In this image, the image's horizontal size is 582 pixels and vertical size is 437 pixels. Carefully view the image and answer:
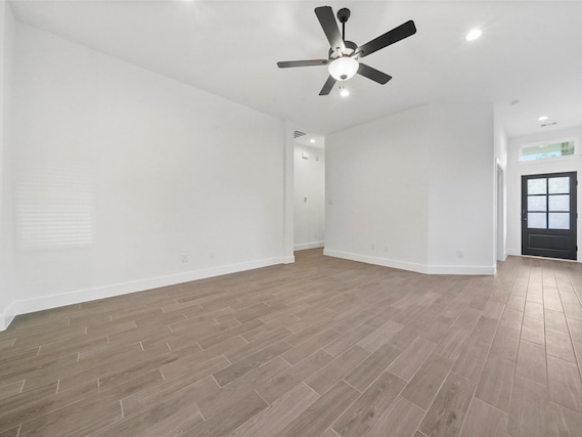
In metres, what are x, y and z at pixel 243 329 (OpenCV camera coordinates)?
(-0.44, 1.06, 2.23)

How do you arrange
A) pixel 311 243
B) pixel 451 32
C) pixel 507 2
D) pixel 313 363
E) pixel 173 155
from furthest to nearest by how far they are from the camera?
pixel 311 243 → pixel 173 155 → pixel 451 32 → pixel 507 2 → pixel 313 363

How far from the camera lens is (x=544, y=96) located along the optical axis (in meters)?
3.60

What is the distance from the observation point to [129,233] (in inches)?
129

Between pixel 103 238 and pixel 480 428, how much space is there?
13.1 ft

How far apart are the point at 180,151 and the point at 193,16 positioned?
5.86 feet

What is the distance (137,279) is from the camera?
3323 millimetres

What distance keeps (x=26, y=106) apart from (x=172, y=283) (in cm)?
263

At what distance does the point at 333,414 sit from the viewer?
4.10 ft

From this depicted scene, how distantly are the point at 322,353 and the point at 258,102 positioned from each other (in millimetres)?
4096

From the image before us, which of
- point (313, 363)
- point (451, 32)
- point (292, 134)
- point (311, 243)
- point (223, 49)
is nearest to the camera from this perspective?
point (313, 363)

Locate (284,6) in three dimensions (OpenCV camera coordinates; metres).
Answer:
(-0.05, -2.04, 2.20)

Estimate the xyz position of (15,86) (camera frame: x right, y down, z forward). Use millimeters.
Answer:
(-2927, -1414, 2634)

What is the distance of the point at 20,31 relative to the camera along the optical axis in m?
2.65

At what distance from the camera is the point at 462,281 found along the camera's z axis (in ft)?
11.5

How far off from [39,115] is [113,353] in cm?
276

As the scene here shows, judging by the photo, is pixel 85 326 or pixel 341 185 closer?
pixel 85 326

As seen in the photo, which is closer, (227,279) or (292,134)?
(227,279)

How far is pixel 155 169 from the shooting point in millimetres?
3467

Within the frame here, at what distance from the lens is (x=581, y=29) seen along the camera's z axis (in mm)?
2229

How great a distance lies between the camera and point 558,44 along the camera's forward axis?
243 centimetres

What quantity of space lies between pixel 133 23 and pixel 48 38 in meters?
1.08

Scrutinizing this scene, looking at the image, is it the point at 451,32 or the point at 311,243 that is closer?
the point at 451,32
